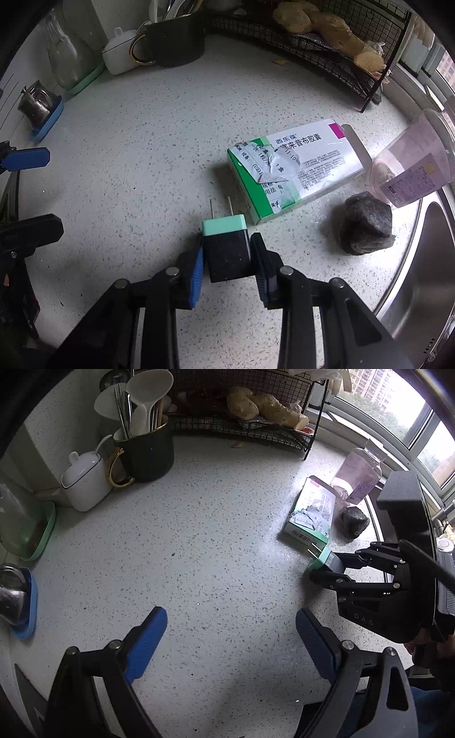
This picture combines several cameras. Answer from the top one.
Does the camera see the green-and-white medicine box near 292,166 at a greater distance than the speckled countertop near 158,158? Nope
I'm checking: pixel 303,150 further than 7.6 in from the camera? Nope
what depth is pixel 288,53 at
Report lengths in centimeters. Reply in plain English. Looking through the camera, pixel 288,53 is about 21.8 cm away.
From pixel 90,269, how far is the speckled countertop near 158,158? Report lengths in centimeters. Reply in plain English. Pixel 90,269 and the speckled countertop near 158,158 are 13.9 cm apart.
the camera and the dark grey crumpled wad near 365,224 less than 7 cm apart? Nope
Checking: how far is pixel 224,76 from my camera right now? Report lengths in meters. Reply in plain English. Pixel 224,76 sits 0.194 m from the camera.
